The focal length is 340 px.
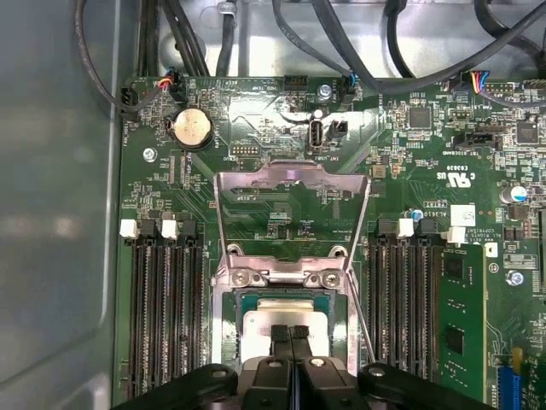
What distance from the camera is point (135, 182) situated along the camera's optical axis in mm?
183

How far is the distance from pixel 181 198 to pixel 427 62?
162 mm

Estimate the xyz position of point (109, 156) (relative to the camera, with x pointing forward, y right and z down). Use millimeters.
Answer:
(177, -85, -27)

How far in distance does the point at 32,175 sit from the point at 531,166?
0.768 feet

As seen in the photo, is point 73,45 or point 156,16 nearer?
point 73,45

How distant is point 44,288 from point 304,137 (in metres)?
0.137

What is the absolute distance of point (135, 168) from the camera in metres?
0.183

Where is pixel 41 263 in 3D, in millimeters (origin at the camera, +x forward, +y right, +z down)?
(127, -87, 21)

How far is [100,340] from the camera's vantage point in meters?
0.168

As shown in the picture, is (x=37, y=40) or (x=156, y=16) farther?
(x=156, y=16)

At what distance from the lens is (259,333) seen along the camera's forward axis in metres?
0.161

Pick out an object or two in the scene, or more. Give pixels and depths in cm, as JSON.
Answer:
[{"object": "bracket", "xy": [286, 276], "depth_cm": 17.3}, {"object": "coin battery", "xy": [192, 128], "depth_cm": 17.8}, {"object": "cpu cover", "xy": [291, 177], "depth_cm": 17.0}]

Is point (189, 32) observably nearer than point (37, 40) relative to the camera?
No

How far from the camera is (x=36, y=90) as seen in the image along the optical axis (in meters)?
0.122

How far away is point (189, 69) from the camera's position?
19.6cm

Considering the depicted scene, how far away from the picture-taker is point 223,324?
0.176m

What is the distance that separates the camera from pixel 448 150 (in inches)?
7.13

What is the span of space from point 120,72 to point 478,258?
200mm
